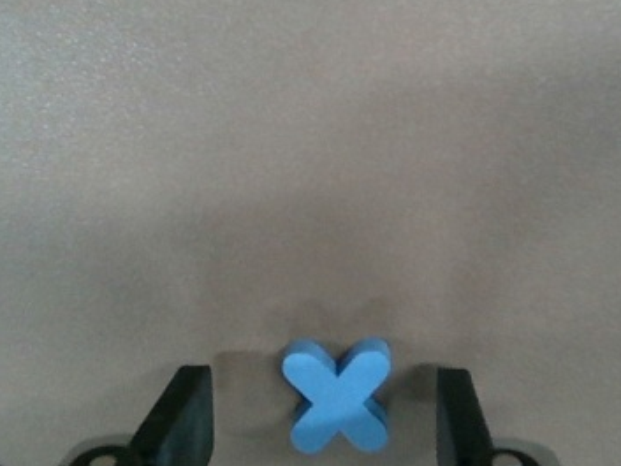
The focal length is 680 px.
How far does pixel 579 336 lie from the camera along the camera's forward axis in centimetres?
15.5

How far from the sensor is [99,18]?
0.150m

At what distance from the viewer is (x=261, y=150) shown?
0.501ft

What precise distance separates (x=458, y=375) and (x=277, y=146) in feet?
0.215

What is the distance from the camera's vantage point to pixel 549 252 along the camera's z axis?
151 millimetres

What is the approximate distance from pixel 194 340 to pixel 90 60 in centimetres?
6.8

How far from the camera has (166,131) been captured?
0.505 feet

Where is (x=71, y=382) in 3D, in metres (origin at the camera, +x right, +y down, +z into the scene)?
(-0.056, 0.035, 0.169)

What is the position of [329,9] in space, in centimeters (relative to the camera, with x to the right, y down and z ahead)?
(0.4, -4.9, 14.5)

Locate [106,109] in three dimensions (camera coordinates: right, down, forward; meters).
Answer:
(-0.045, -0.028, 0.154)

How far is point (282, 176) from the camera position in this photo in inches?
6.05

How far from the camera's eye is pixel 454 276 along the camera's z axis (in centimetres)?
15.4

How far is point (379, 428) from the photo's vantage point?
155 millimetres

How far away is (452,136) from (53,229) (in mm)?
93

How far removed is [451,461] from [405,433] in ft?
0.099

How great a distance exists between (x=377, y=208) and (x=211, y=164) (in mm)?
38

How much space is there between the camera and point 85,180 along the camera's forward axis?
158mm

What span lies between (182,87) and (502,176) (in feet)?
0.242
